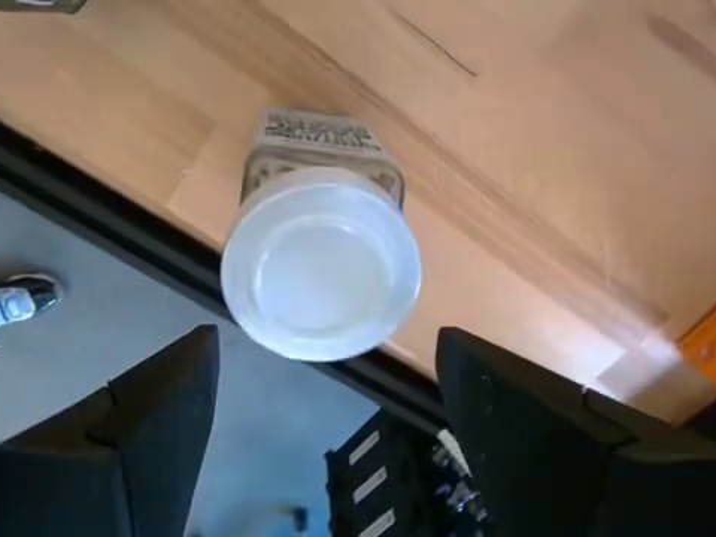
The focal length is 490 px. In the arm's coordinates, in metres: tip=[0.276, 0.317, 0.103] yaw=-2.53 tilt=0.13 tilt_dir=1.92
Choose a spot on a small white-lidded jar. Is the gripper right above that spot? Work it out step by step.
Small white-lidded jar: pixel (319, 284)
Spot straight below the gripper: (332, 335)
Error right in the image ≈ -0.004 m
Error up in the image ≈ 0.014 m
Image right, in the arm's axes = (cos(yaw), sin(yaw)) = (cos(-2.53), sin(-2.53)) = (-0.819, -0.574)
Image up, in the arm's axes = (-sin(yaw), cos(yaw)) = (0.574, -0.819)
Move = error right × image right + error up × image up = -0.004 × (-0.819, -0.574) + 0.014 × (0.574, -0.819) = (0.011, -0.009) m
Target = tip + move = (0.276, 0.317) + (0.011, -0.009) = (0.287, 0.308) m
Length of the move = √(0.011² + (-0.009)²) = 0.014 m
Lined up (within 0.02 m)? 0.014 < 0.02, so yes
